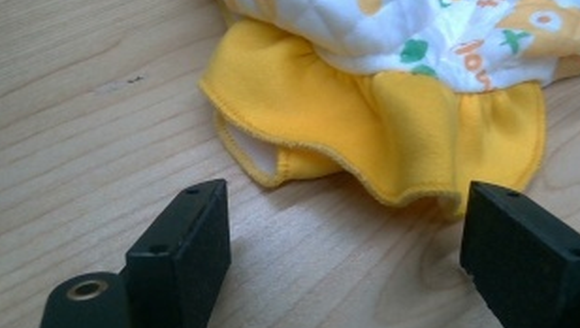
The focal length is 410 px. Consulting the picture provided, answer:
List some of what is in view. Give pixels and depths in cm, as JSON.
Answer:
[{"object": "quilted garment", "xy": [435, 17], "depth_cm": 13.0}, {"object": "wooden table", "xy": [49, 82], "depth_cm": 14.2}]

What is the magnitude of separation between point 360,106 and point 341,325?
58 mm

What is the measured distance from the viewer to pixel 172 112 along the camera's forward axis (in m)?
0.13

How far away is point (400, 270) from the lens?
0.10 m

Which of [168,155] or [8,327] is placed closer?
[8,327]

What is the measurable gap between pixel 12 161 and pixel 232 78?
7.1cm

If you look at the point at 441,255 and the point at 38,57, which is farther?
the point at 38,57

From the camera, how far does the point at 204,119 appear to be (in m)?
0.13

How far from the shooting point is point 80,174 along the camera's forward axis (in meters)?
0.12

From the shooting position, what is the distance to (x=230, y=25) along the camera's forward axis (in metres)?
0.14

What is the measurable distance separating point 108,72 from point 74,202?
0.05 meters

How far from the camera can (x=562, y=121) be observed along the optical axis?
13.2cm

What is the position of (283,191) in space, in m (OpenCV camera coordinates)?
(-0.002, 0.008, 0.118)

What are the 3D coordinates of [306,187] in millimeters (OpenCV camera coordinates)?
(5, 7, 118)

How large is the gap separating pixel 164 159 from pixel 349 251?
0.06m

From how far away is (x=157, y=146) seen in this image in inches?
4.98

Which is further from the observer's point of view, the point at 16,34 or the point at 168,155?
the point at 16,34

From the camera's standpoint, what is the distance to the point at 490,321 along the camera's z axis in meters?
0.10
